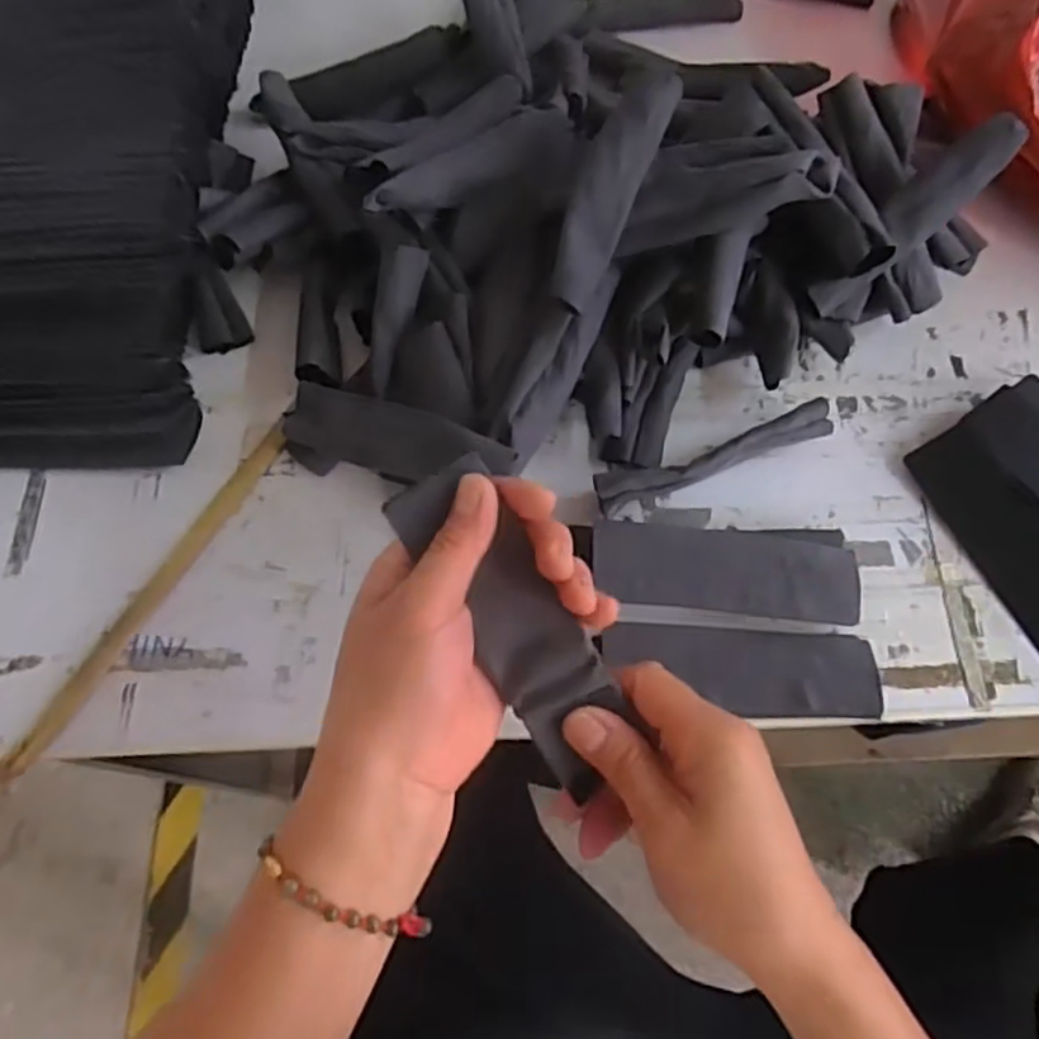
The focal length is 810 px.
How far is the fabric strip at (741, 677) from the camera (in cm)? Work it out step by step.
Edges: (605, 662), (880, 679)
True size ~ 15.0 cm
Apparent size = sqrt((880 - 605)**2 + (679 - 662)**2) = 276 px
Distance from the camera = focal length * true size / apparent size = 810 * 15.0 / 276 = 44.0 cm
